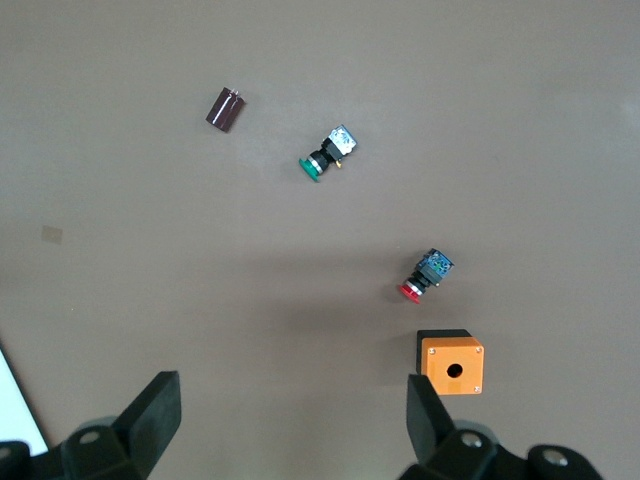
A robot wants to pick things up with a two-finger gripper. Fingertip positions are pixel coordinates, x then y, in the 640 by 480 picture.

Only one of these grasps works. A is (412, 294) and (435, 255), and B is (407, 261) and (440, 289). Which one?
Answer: B

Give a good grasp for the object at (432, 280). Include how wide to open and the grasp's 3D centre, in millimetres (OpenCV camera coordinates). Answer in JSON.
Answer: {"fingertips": [[408, 263], [440, 286]], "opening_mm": 59, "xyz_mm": [148, 48, 562]}

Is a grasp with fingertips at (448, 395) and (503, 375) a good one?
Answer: No

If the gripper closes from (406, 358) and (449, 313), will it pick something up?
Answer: No

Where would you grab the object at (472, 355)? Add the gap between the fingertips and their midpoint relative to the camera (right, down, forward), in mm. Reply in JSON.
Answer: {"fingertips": [[430, 377], [473, 333]], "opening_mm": 90, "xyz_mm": [188, 167, 562]}

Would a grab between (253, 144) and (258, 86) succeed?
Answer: No

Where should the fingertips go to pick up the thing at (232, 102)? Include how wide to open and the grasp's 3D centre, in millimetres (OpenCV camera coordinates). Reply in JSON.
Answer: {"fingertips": [[211, 100], [242, 121]], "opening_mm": 51, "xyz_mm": [-132, -179, 531]}

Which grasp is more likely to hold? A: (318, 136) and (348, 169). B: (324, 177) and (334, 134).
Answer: A

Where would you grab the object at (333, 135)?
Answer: [[315, 139], [343, 172]]

